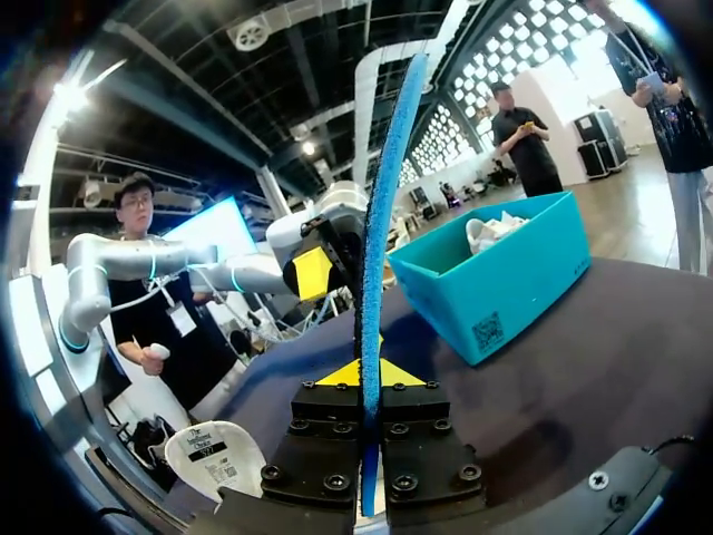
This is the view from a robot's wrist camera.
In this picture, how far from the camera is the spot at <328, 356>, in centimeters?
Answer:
56.0 cm
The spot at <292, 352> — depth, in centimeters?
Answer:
71.2 cm
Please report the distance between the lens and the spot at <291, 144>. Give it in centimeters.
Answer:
575.1 cm
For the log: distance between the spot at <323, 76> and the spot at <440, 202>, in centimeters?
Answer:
508.4 cm
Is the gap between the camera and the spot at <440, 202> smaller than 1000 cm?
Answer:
yes
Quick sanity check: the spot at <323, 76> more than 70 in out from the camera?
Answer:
yes
